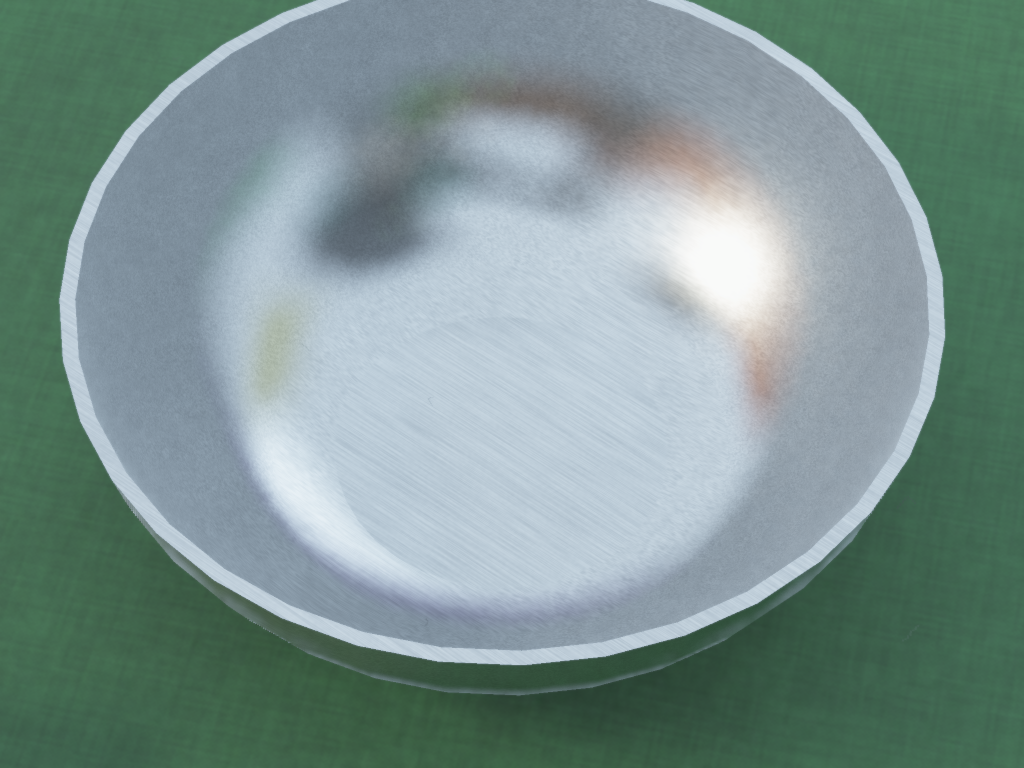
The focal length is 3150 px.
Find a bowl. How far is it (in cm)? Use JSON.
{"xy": [502, 332], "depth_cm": 67.0}
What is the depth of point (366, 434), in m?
0.653
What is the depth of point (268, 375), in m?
0.656
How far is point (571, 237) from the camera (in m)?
0.677
